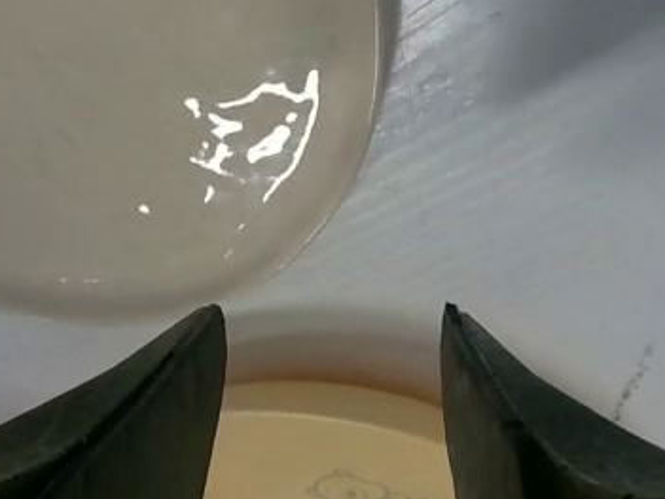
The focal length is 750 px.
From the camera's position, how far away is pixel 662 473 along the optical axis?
0.07m

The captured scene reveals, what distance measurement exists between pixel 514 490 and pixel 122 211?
0.525 ft

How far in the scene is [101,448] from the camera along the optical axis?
8.2 centimetres

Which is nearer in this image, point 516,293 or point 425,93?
point 425,93

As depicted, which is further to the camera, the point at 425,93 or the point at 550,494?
the point at 425,93

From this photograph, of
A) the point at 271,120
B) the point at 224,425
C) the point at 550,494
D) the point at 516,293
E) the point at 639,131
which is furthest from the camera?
the point at 224,425

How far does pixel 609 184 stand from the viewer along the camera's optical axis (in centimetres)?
17.0

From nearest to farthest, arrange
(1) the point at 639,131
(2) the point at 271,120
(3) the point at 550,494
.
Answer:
(3) the point at 550,494 < (1) the point at 639,131 < (2) the point at 271,120

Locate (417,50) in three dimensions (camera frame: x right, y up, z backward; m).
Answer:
(0.018, 0.042, -0.157)

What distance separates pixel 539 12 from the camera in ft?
0.48

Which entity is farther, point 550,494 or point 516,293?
point 516,293

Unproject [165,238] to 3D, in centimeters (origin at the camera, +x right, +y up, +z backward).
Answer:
(-4.8, 0.3, -21.6)

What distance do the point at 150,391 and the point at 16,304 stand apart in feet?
0.58

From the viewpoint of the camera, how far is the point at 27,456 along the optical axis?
0.08m

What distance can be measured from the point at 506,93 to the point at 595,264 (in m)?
0.06

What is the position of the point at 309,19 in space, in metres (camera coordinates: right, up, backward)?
(-0.005, 0.049, -0.158)

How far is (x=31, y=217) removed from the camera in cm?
22.2

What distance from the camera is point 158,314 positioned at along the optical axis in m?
0.24

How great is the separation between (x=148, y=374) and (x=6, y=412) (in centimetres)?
23.7

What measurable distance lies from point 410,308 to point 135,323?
9.4 centimetres

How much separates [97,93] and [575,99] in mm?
113

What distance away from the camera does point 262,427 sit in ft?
0.89

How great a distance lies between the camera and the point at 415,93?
0.541 ft
